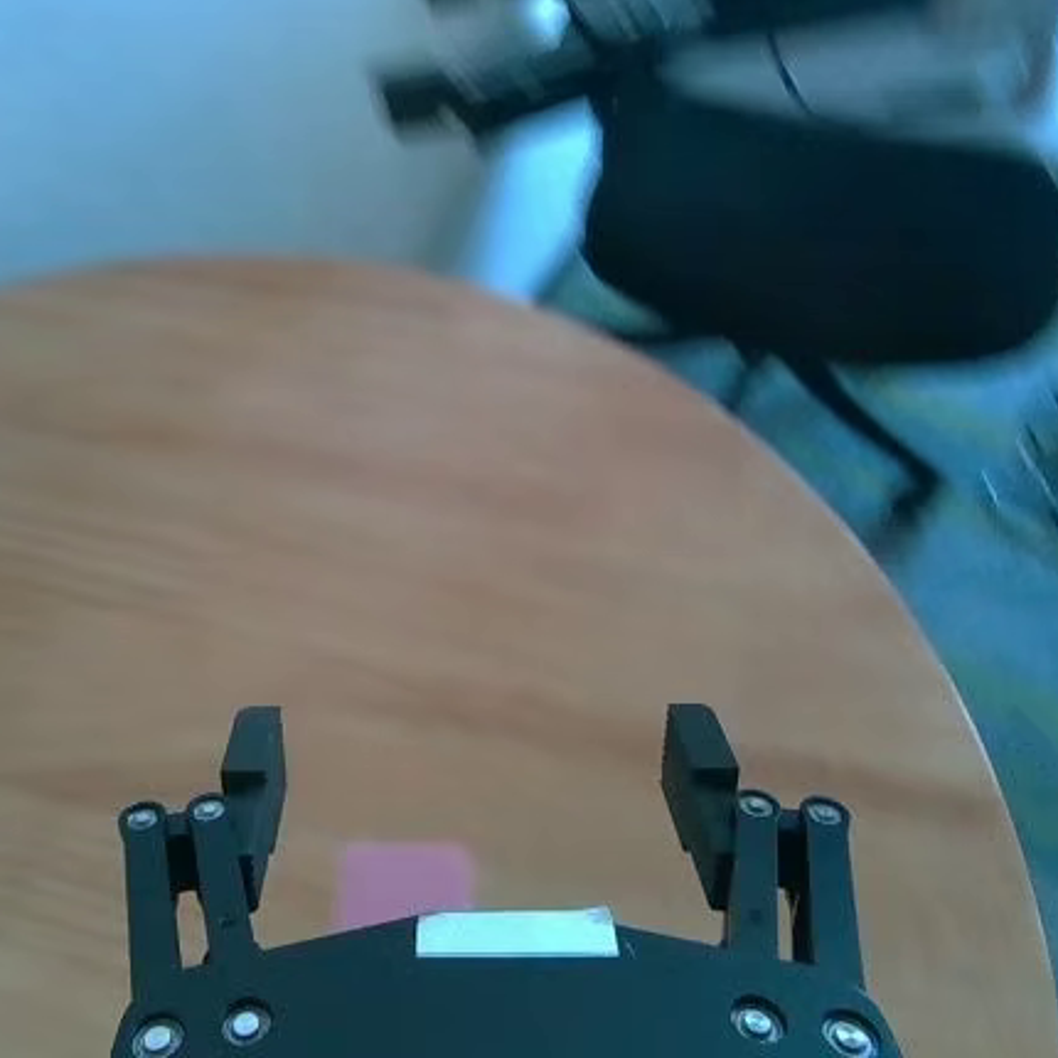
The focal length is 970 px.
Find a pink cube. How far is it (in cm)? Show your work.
Position in the image: (407, 882)
Opposite edges: (338, 885), (473, 885)
Apparent span = 473 - 338 = 135 px
Physical span ~ 4.3 cm
Distance = focal length * physical span / apparent span = 970 * 4.3 / 135 = 30.9 cm
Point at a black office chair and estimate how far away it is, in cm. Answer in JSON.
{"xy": [820, 247], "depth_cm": 102.8}
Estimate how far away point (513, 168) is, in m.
1.333
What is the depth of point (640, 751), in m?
0.335
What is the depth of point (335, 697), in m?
0.349
